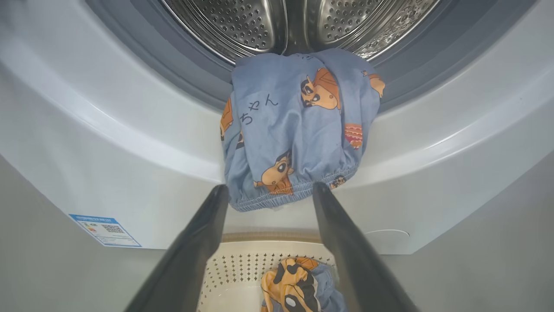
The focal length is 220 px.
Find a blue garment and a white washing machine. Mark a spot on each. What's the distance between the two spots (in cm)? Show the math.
Blue garment: pixel (303, 105), depth ≈ 17.3 cm
White washing machine: pixel (116, 87), depth ≈ 17.6 cm
Offset in the image plane ≈ 15.7 cm
Depth offset = 17.6 - 17.3 = 0.3 cm
Straight-line distance = sqrt(offset in the image plane^2 + depth offset^2) = sqrt(15.7^2 + 0.3^2) = 15.7 cm
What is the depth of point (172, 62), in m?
0.163
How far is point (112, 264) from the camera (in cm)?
35.7
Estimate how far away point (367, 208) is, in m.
0.276
